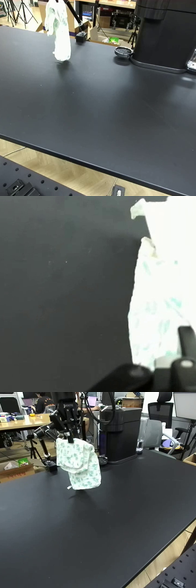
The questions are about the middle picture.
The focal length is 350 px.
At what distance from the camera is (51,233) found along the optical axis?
40.1 centimetres

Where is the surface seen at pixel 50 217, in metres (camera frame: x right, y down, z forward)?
(-0.049, -0.084, 0.399)

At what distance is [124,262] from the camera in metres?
0.39

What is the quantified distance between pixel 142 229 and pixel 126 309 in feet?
0.30

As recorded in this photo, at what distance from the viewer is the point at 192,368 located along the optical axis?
0.391 ft

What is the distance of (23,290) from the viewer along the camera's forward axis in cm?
41.3

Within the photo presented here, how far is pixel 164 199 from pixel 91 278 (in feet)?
0.39

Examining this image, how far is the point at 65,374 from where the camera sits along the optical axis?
16.43 inches

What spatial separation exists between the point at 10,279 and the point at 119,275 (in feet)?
0.40

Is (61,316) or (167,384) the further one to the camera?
(61,316)

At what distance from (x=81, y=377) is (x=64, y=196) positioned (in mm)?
207

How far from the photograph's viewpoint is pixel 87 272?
1.312 ft

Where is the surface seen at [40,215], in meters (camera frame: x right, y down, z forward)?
(-0.061, -0.086, 0.400)

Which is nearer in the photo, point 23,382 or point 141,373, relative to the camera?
point 141,373

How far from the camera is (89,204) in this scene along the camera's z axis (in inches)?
15.40

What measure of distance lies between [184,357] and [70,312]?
11.34 inches

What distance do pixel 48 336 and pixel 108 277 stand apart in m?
0.10

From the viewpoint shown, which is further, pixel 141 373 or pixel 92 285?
pixel 92 285

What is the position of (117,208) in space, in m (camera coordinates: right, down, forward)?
(0.022, -0.094, 0.388)

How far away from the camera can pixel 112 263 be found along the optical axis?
39.5 cm

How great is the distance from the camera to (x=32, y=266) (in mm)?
408
